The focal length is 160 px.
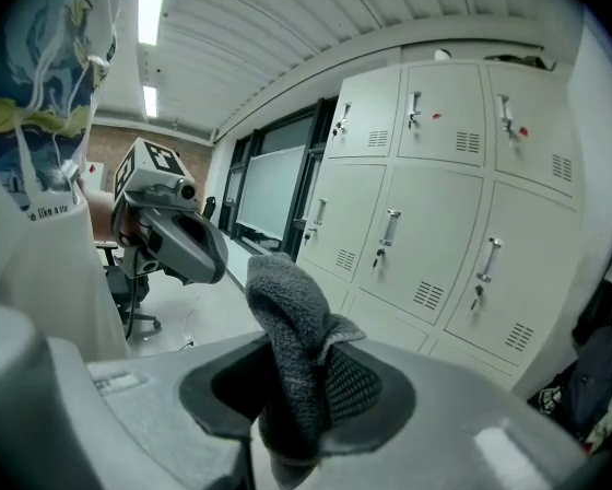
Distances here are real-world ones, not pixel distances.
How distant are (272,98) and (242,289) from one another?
282.7 centimetres

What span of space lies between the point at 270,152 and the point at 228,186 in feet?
5.106

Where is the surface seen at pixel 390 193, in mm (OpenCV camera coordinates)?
(268, -164, 479)

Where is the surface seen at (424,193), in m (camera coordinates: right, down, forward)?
(0.340, -0.149, 0.406)

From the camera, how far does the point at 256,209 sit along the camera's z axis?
2.796 metres

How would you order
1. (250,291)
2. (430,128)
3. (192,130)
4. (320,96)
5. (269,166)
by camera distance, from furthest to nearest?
(192,130) → (269,166) → (320,96) → (430,128) → (250,291)

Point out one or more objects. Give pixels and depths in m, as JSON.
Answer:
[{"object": "cloth", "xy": [291, 351], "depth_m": 0.079}]

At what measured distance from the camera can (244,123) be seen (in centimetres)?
276.5

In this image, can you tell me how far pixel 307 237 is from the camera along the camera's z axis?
2.306ft

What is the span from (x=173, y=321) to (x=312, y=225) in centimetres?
155.4

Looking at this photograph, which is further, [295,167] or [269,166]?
[269,166]

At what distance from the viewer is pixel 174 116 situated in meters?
2.764

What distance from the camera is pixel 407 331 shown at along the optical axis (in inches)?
16.22

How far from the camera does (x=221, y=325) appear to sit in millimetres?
1365

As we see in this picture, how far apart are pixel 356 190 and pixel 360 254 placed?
226 mm

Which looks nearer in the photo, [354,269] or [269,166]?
[354,269]

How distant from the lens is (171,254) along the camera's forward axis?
11.8 centimetres

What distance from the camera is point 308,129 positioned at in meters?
2.112
